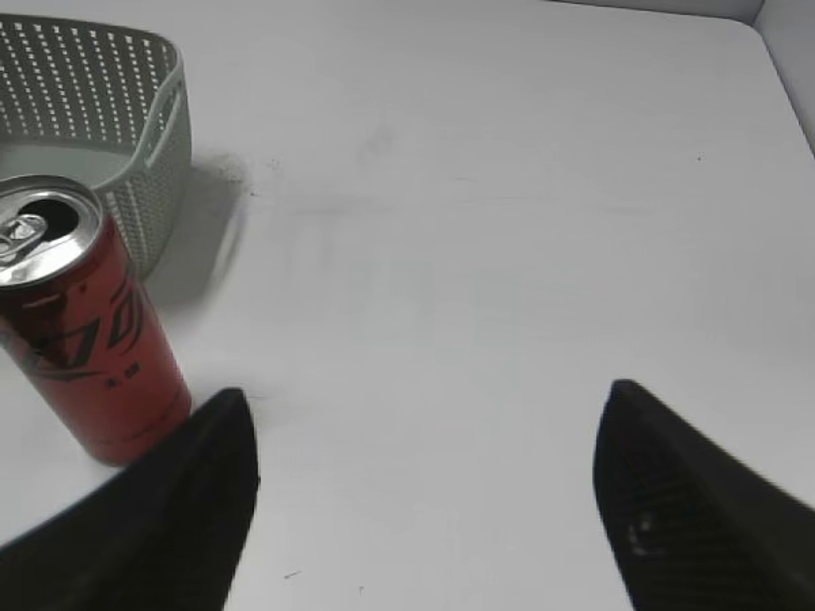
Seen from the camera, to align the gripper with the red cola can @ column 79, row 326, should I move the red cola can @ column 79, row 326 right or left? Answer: Right.
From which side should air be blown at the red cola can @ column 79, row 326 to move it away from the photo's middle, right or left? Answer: Right.
